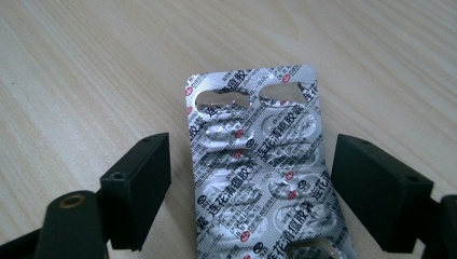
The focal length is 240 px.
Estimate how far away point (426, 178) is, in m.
0.062
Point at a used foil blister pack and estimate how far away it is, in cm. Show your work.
Position in the image: (259, 162)
Endpoints: (193, 171), (324, 161)
Size in the image = sqrt((324 - 193)**2 + (171 - 161)**2) = 131 px
True size ~ 5.7 cm
Distance from the camera = focal length * true size / size in the image = 240 * 5.7 / 131 = 10.4 cm
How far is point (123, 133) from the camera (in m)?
0.112
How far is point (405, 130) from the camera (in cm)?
11.5
